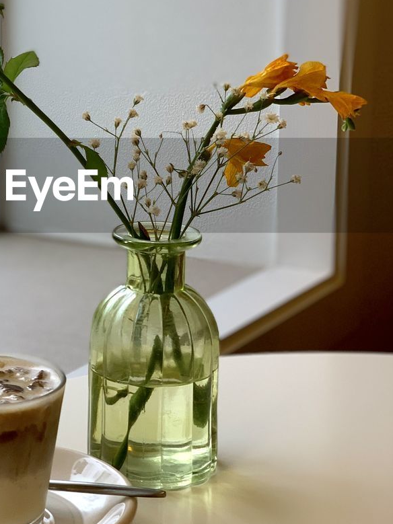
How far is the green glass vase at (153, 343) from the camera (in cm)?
76.5
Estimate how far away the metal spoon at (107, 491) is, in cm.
70.2
